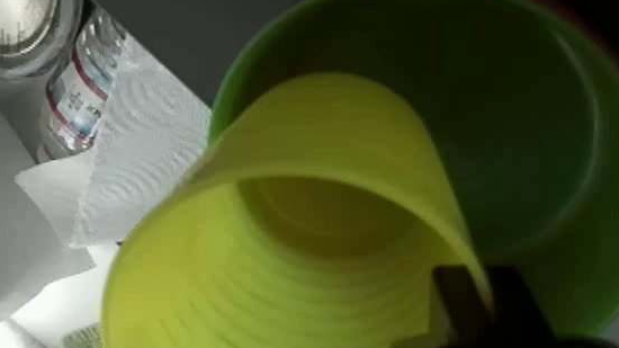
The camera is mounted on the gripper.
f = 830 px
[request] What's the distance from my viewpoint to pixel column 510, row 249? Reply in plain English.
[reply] Depth: 26.3cm.
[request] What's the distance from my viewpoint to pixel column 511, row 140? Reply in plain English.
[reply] Depth: 25.5cm.
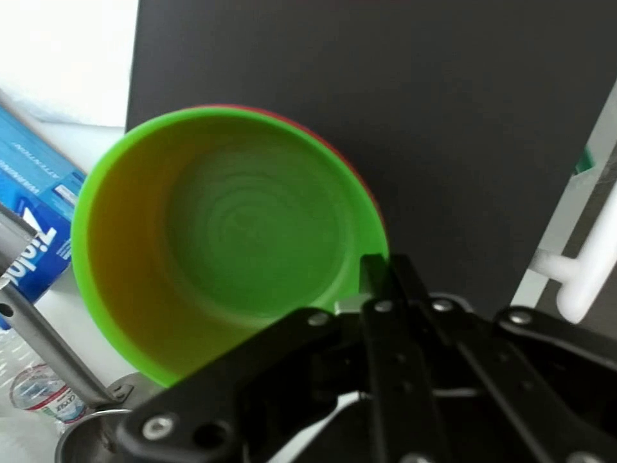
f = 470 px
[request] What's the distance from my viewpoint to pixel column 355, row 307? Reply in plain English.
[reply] Depth: 13.9cm.
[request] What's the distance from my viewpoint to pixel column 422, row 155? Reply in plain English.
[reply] Depth: 21.5cm.
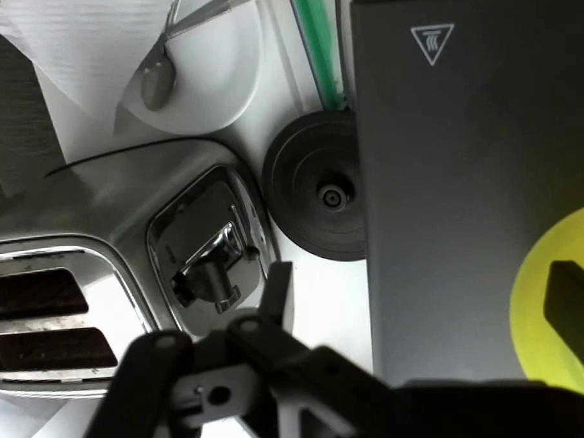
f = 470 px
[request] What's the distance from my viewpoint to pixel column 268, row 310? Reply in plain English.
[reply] Depth: 12.6cm.
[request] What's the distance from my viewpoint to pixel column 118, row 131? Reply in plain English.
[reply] Depth: 51.3cm.
